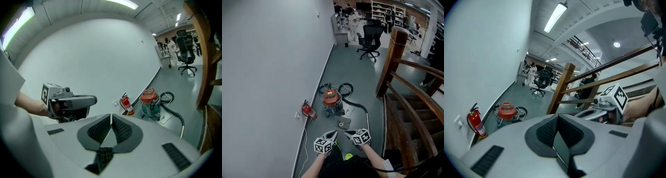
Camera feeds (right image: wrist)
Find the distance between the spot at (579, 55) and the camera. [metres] About 3.014 metres.
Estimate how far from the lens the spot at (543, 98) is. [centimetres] About 218.0 centimetres.
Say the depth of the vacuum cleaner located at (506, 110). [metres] About 0.520 metres.
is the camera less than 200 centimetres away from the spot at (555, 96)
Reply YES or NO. YES.
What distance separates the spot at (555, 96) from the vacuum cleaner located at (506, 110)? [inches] About 35.0 inches.
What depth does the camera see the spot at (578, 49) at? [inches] About 123.2 inches.
